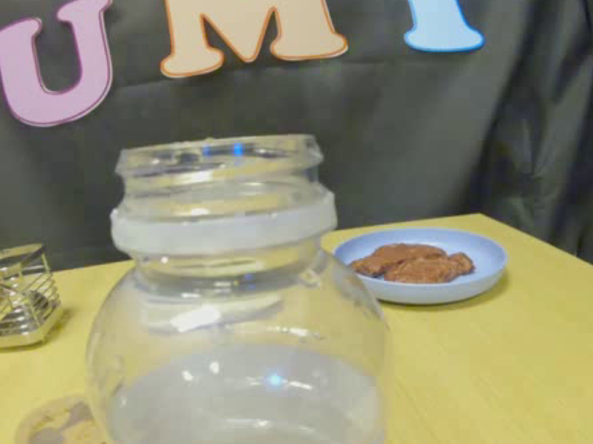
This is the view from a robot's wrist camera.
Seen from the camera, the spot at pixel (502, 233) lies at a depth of 0.57 m.
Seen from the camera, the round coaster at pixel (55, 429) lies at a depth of 0.22 m.
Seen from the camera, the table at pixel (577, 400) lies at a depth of 0.22 m.
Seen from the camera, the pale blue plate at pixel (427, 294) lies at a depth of 0.37 m.
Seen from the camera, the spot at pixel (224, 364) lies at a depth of 0.07 m.
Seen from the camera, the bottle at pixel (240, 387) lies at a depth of 0.07 m.
